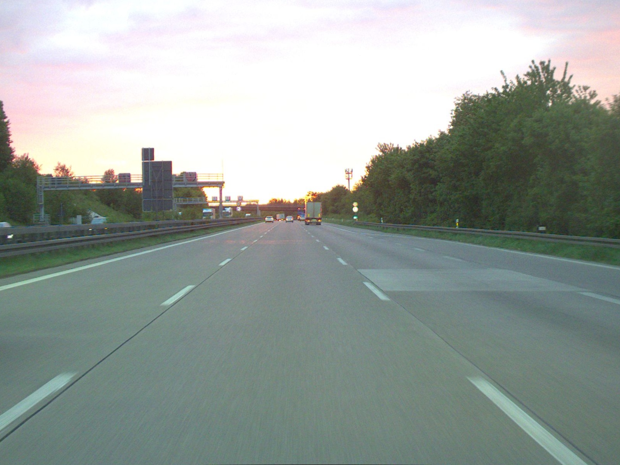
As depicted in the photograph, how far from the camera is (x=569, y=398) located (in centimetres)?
1090

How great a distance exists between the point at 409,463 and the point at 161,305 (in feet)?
43.4

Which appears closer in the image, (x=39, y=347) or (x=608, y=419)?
(x=608, y=419)

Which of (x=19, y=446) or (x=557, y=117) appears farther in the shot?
(x=557, y=117)

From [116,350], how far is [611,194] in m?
52.3

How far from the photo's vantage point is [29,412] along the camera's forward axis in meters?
10.00

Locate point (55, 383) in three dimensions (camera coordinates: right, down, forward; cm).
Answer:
(-223, 131, 1164)

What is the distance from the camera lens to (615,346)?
1513 cm

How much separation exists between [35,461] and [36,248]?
28242 mm

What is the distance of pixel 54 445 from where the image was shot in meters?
8.60

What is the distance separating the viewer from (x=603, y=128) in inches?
2427

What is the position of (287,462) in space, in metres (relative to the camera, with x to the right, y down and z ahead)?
(-0.13, 1.37, 7.96)

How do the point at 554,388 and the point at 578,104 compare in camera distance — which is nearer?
the point at 554,388

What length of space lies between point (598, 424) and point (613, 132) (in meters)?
50.6

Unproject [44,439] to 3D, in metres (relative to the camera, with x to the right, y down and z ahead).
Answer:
(-1.75, 1.36, 8.78)

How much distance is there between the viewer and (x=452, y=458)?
8154 millimetres

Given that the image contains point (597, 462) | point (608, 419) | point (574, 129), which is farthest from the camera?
point (574, 129)

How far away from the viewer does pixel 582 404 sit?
413 inches

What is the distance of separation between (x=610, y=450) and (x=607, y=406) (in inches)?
82.9

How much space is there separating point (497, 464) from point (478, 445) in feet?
2.26

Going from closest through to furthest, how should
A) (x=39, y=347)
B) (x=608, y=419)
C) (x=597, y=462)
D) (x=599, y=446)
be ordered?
(x=597, y=462) < (x=599, y=446) < (x=608, y=419) < (x=39, y=347)

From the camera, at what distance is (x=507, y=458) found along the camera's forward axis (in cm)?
816

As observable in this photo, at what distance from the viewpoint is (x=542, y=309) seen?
67.4 ft
